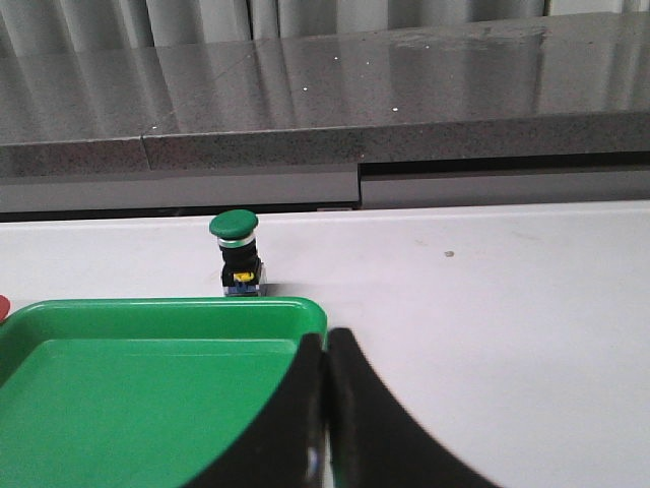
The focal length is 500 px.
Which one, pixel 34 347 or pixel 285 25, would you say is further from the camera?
pixel 285 25

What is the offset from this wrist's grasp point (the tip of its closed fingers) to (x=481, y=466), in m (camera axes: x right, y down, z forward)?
(0.086, 0.098, 0.163)

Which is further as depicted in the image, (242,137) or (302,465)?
(242,137)

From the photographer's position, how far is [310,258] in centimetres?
48.0

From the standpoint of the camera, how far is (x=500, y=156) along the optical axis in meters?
0.498

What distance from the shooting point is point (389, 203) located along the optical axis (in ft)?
1.832

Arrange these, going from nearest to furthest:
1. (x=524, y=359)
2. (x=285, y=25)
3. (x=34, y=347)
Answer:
(x=524, y=359) < (x=34, y=347) < (x=285, y=25)

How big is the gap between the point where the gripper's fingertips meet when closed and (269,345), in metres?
0.271

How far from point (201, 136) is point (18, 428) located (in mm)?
308

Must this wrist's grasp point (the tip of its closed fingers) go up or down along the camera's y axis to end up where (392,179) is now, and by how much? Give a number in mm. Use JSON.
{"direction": "up", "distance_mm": 89}

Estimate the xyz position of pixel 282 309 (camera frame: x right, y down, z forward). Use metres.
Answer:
(-0.029, 0.058, 0.378)

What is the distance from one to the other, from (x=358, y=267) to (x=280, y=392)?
0.376m

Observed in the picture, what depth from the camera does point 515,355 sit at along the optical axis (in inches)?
13.75

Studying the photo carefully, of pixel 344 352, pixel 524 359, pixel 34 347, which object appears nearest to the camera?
pixel 344 352

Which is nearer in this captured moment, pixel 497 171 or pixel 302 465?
pixel 302 465

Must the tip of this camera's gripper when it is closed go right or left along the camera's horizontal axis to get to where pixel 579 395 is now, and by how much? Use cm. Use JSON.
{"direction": "right", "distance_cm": 15.8}

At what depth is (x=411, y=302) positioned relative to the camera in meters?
0.409

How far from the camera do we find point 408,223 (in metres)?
0.521

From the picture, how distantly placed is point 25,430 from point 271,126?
0.341m

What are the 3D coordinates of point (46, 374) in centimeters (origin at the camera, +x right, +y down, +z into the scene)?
(-20.3, 10.5, 37.2)

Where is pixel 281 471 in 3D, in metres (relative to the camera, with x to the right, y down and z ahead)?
(-0.005, 0.030, 0.063)

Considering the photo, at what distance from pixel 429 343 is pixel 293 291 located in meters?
0.129

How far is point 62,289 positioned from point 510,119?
45.3 centimetres

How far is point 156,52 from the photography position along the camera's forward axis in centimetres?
98.2

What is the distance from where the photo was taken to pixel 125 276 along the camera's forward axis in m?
0.483

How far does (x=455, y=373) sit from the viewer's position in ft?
1.113
